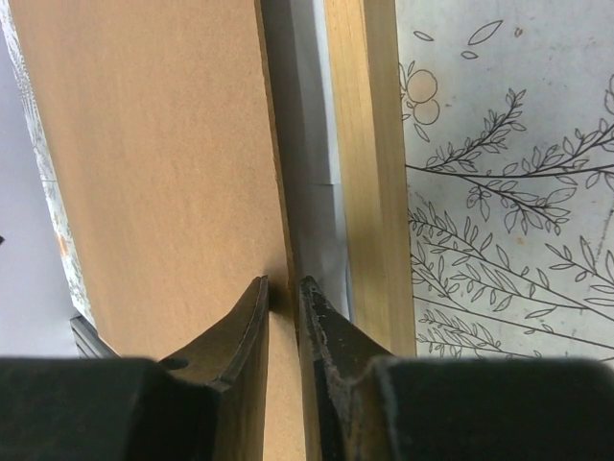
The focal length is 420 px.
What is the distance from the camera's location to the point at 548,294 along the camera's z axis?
0.116 metres

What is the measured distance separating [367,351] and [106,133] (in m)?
0.265

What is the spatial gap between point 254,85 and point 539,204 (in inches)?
4.03

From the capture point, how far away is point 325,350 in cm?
8.2

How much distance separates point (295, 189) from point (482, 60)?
0.076 m

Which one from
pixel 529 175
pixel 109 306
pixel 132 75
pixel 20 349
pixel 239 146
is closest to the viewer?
pixel 529 175

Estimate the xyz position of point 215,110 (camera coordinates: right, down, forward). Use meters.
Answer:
(-0.040, -0.051, 0.177)

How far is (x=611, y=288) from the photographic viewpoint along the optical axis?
10.5cm

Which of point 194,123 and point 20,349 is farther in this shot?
point 20,349

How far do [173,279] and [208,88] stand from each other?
12.1cm

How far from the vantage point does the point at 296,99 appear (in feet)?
0.493

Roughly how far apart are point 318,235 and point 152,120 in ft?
0.421

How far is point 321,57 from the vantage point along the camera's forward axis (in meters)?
0.138

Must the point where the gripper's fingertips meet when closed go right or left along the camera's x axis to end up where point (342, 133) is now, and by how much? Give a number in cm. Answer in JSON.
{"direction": "right", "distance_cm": 1.9}

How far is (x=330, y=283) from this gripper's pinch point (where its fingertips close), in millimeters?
18

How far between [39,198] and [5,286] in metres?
0.140

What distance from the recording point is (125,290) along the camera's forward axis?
33.3 cm

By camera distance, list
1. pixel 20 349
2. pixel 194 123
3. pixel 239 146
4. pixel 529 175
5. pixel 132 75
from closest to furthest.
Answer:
1. pixel 529 175
2. pixel 239 146
3. pixel 194 123
4. pixel 132 75
5. pixel 20 349

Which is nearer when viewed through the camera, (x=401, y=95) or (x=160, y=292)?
(x=401, y=95)

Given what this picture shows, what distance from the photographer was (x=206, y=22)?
0.165 meters

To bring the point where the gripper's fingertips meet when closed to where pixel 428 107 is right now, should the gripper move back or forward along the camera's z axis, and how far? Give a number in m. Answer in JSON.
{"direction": "back", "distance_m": 0.021}

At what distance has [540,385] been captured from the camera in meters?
0.033

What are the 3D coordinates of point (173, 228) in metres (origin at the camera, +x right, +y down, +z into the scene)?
(-0.076, -0.001, 0.232)

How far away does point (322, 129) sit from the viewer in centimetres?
14.4

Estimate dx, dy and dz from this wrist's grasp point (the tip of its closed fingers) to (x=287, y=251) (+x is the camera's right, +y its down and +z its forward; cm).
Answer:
(0.1, -1.2, 0.8)

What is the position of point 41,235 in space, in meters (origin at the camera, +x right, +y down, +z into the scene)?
(-0.404, 0.008, 0.607)

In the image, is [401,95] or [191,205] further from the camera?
[191,205]
